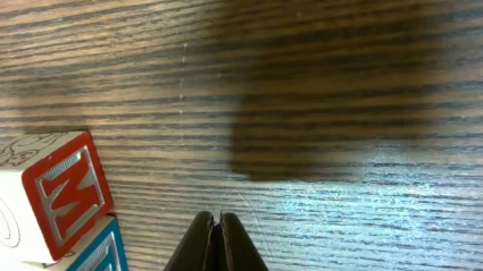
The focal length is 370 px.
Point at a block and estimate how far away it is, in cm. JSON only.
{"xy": [30, 189], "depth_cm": 9.9}
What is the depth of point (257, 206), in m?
0.111
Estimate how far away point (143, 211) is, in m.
0.128
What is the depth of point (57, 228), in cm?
10.6
